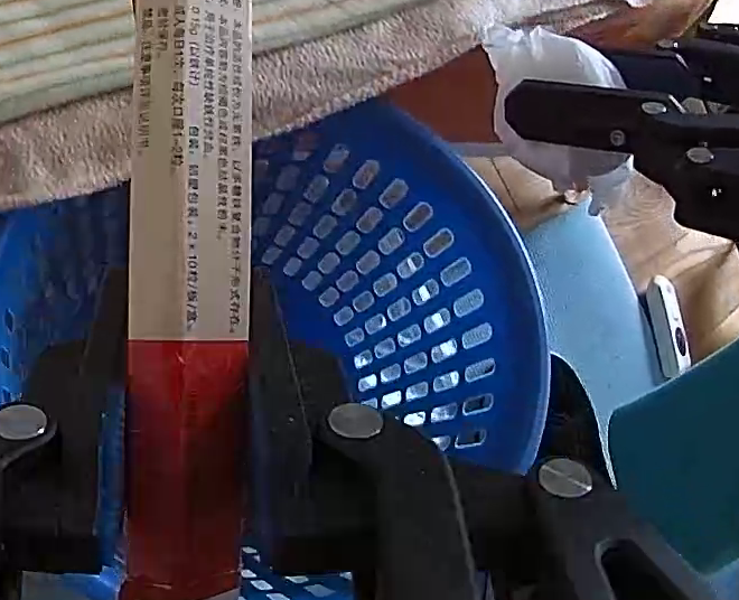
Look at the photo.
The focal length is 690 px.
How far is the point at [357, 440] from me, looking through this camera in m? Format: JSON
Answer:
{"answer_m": 0.085}
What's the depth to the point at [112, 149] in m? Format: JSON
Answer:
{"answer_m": 0.210}
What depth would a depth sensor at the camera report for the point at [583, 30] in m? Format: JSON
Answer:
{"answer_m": 0.337}
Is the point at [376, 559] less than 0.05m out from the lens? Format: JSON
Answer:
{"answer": false}
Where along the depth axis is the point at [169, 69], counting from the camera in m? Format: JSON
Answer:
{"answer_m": 0.092}
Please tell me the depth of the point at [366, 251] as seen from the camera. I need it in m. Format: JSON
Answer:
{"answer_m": 0.409}
